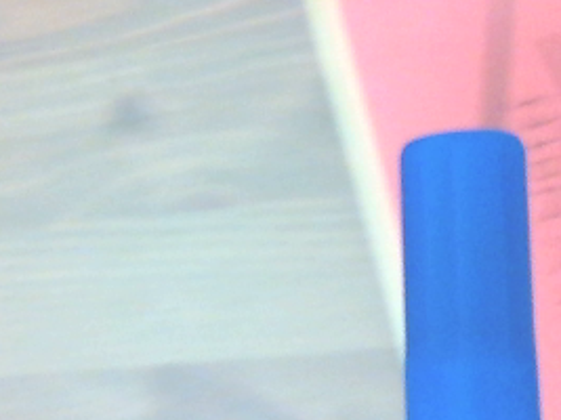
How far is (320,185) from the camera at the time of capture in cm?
36.2

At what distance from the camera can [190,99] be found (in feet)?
1.19

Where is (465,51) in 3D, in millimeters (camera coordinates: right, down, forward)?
(48, -41, 341)

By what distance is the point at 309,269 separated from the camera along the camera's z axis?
14.47 inches

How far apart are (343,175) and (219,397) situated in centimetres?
7.8

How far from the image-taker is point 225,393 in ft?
1.25

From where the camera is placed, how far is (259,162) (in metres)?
0.36

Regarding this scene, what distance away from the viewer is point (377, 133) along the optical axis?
353mm

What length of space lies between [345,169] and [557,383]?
8.3cm

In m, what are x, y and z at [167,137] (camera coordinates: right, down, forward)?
(-0.033, -0.021, 0.366)

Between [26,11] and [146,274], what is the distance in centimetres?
8.4

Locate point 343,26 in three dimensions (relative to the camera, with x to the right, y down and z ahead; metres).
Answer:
(0.017, -0.050, 0.350)

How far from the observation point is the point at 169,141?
0.37m

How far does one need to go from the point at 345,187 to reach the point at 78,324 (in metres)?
0.09

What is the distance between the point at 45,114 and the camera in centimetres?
36.9

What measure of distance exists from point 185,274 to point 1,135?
68mm

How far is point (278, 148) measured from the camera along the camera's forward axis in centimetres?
36.2

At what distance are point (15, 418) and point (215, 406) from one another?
6.4 cm
